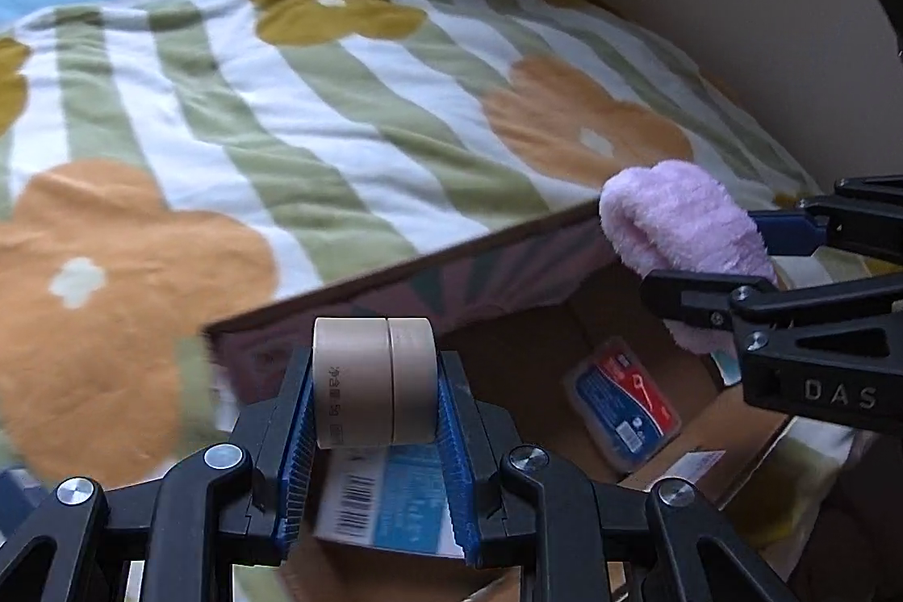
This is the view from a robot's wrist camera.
Please work out how wide the beige tape roll at (374, 366) is. Measure in mm. Format: JSON
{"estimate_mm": 28}
depth of the beige tape roll at (374, 366)
Measure in mm. Format: JSON
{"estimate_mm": 110}
